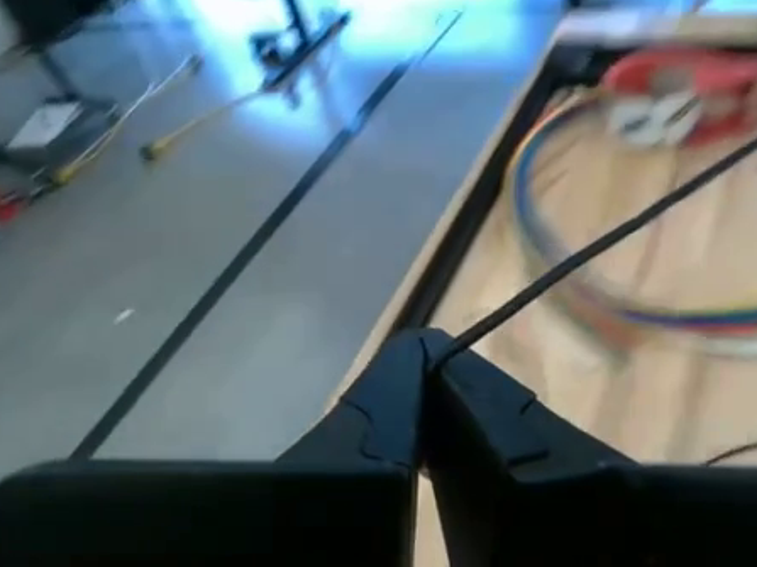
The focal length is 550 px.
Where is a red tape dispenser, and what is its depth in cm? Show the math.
Pixel: (686, 93)
Edges: (691, 49), (691, 144)
Apparent size = 144 − 49 = 95 px
Real size ≈ 8.9 cm
Depth = focal length × real size ÷ apparent size = 550 × 8.9 ÷ 95 = 51.5 cm
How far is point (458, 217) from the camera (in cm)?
51.4
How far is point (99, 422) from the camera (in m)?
1.574
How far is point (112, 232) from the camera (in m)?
2.245
